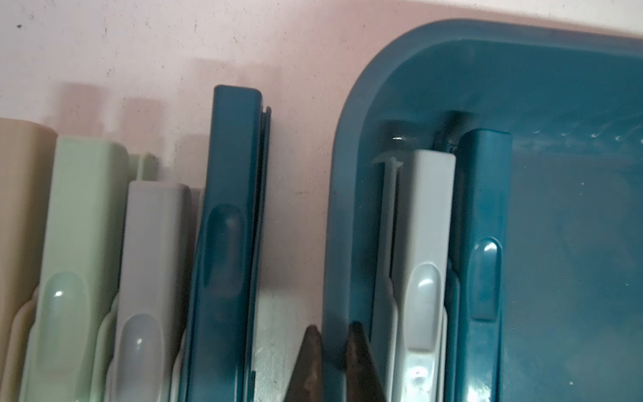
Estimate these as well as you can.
far object point <58, 367> vs point <637, 222>	Point <637, 222>
straight-line distance point <426, 257> to point <637, 222>	0.15 m
farther of point <311, 119> and point <311, 330>	Point <311, 119>
estimated depth of point <426, 257>	0.13 m
camera range to point <439, 273>	0.14 m
depth at point <272, 233>	0.15 m
estimated 3D distance, point <58, 367> to point <311, 119>	0.14 m
